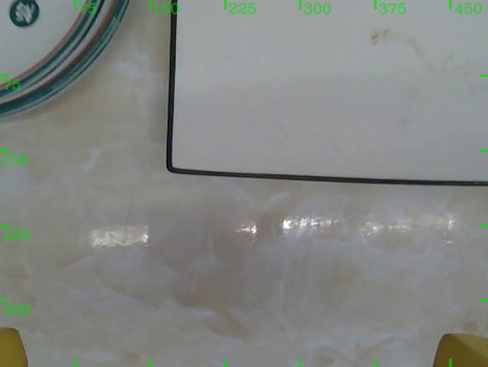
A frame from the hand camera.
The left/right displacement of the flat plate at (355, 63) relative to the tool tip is 7.8 cm right.
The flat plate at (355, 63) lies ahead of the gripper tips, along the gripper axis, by 20.0 cm.
